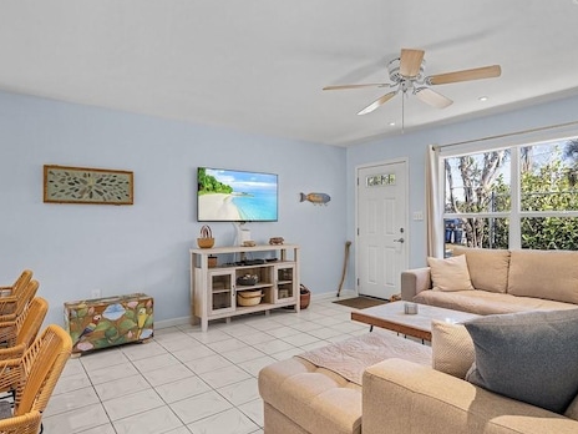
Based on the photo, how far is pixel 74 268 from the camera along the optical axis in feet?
13.0

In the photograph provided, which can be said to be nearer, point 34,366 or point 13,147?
point 34,366

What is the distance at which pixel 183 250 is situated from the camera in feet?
15.1

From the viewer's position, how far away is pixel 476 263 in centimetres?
390

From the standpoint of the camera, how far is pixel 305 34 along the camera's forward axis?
241 cm

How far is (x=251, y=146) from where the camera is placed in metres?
5.12

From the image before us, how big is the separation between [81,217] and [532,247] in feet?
15.6

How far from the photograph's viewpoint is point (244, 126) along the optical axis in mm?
4814

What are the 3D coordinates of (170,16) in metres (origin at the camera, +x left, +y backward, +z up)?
(0.68, -2.29, 1.16)

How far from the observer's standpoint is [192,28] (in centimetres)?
241

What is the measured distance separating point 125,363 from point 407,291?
2.73 meters

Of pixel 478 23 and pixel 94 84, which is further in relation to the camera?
pixel 94 84

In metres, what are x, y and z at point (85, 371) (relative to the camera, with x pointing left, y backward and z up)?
(1.64, -3.25, -1.25)

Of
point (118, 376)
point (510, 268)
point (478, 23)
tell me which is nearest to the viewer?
point (478, 23)

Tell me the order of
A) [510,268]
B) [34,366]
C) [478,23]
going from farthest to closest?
[510,268]
[478,23]
[34,366]

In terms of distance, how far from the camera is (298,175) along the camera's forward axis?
5.55 meters

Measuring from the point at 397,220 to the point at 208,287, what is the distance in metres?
2.72

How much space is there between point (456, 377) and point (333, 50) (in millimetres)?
2190

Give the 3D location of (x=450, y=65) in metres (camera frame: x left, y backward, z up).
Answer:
(-1.22, -2.78, 1.15)

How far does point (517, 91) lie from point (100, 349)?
4.60 metres

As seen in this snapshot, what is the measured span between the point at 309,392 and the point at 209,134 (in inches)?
149

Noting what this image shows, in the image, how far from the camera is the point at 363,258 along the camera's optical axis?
19.1 feet

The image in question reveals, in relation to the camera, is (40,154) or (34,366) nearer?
(34,366)
